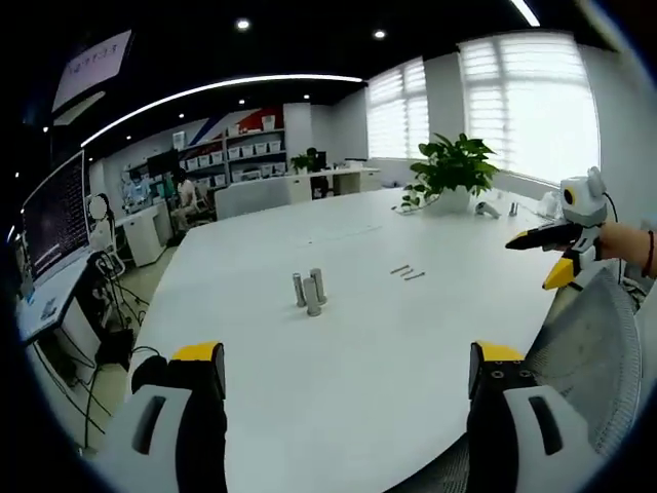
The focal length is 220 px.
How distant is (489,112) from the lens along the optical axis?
169.1cm

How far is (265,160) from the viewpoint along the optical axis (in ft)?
15.175

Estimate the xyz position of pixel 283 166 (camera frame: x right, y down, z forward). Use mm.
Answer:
(-1423, -2022, 4852)

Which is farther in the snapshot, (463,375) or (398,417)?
(463,375)

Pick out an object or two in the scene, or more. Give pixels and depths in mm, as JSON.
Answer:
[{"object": "metal pins", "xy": [309, 289], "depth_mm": 333}]

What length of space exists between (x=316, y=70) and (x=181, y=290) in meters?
4.433

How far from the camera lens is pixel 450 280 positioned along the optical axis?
0.413m

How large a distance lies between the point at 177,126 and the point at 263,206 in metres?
5.244

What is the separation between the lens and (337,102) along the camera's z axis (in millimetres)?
4701

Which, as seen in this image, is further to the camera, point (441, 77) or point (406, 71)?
point (406, 71)

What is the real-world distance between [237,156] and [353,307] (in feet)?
16.951

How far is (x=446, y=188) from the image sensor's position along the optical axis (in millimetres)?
815

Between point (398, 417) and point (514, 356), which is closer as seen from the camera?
point (514, 356)

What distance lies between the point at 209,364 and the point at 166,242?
404.1 centimetres

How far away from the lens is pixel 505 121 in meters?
1.553

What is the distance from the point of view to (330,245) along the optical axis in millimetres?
611

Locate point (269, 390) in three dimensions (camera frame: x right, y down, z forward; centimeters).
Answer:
(-9.2, 17.5, 22.0)

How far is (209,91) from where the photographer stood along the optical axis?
3.137m
